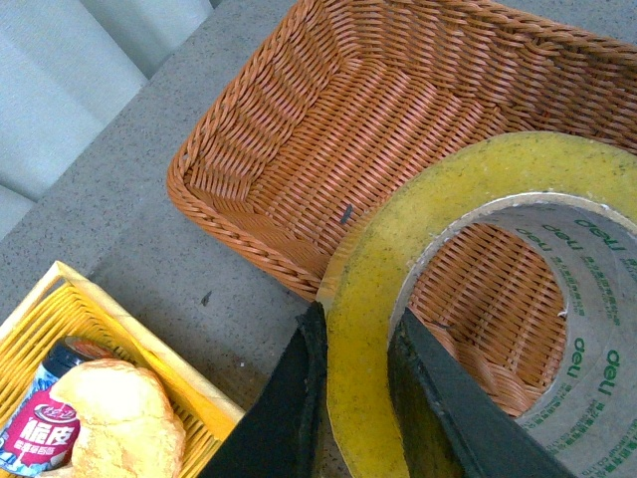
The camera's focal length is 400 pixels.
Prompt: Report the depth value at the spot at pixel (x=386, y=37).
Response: About 32.0 cm.

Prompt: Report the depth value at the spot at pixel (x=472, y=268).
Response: About 26.5 cm.

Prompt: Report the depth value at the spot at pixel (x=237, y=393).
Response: About 27.8 cm.

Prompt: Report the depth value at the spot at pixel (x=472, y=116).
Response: About 30.4 cm.

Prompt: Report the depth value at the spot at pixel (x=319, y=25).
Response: About 31.4 cm.

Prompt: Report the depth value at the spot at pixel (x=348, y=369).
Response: About 8.9 cm.

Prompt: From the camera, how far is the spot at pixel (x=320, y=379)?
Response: About 8.1 cm.

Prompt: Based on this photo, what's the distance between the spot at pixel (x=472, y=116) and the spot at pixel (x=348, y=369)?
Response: About 27.3 cm.

